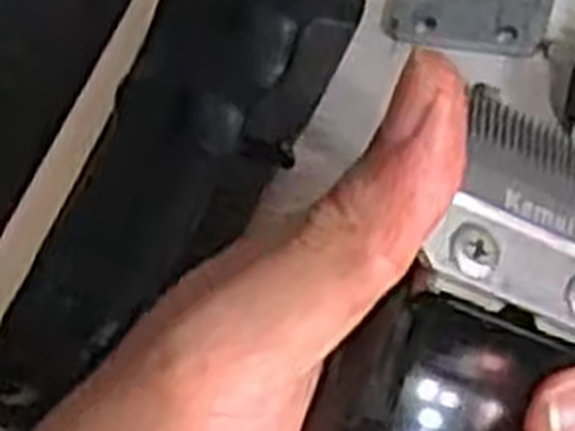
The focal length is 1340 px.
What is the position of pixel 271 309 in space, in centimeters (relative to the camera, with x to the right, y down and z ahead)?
(-0.3, 1.6, 22.8)

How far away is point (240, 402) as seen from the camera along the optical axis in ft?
0.76

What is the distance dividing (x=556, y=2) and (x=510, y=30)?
17 millimetres

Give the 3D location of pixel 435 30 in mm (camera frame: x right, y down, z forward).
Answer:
(43, -54, 390)

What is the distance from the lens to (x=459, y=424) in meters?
0.26

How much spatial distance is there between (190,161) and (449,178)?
13.0 centimetres

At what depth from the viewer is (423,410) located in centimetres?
26.4

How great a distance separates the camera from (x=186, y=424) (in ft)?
0.76

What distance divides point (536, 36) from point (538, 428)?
0.546ft

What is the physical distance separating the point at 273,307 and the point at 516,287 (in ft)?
0.14

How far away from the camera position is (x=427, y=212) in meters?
0.22

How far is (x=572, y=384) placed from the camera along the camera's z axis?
0.24 m

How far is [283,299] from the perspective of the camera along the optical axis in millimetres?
228

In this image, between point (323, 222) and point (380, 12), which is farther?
point (380, 12)

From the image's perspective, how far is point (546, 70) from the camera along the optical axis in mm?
373

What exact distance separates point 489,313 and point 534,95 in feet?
0.47

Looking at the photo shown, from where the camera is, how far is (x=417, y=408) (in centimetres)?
26.4

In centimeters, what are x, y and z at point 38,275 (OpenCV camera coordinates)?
(-6.0, 1.5, 33.3)
